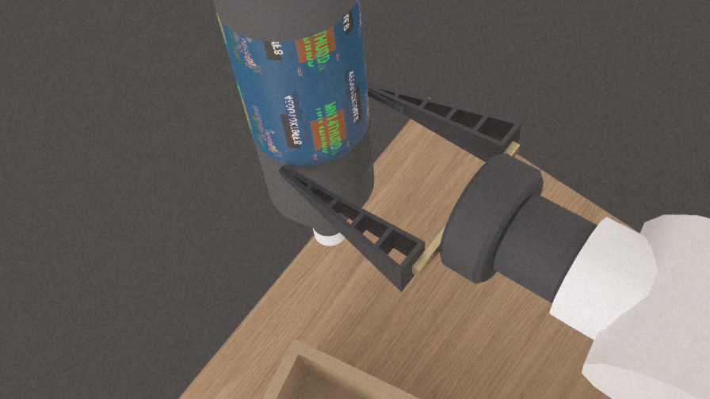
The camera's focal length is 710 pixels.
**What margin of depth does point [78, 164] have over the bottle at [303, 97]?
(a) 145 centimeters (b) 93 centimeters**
a

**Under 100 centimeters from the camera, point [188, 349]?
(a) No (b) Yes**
a

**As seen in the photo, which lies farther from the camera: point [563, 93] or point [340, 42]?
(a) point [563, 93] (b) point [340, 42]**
a

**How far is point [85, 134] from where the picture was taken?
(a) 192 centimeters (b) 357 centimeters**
a

